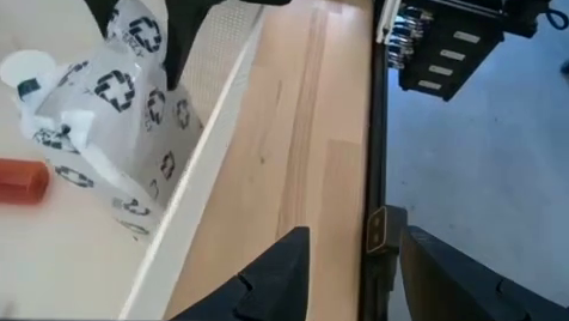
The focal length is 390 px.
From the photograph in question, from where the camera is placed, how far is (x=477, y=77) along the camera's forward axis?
173.1 cm

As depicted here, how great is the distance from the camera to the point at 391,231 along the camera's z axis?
38.6 cm

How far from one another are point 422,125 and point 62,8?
1.382 meters

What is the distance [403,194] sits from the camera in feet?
4.505

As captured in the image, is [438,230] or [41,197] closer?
[41,197]

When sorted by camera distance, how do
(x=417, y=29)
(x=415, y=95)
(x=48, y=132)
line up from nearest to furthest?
1. (x=48, y=132)
2. (x=417, y=29)
3. (x=415, y=95)

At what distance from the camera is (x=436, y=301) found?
75 millimetres

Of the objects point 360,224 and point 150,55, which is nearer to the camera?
point 150,55

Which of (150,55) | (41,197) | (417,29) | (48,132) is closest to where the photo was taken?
(48,132)

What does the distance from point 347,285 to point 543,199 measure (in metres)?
1.425

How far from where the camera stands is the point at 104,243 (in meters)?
0.380

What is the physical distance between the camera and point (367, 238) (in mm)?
419

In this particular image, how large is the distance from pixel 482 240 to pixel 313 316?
1.175 meters

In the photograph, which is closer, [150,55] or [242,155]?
[150,55]

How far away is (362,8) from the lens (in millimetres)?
622

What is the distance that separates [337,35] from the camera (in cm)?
58.2

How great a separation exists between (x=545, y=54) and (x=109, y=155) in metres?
2.255

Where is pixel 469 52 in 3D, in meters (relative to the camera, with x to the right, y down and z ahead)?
(0.326, -0.191, 0.670)

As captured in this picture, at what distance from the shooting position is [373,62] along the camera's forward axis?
0.572 m

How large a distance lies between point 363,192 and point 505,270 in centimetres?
112.1

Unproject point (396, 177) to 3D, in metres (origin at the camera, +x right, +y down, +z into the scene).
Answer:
(0.412, 0.064, 1.402)

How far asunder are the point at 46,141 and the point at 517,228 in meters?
1.556

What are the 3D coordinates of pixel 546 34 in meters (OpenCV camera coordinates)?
(1.385, -0.666, 1.975)
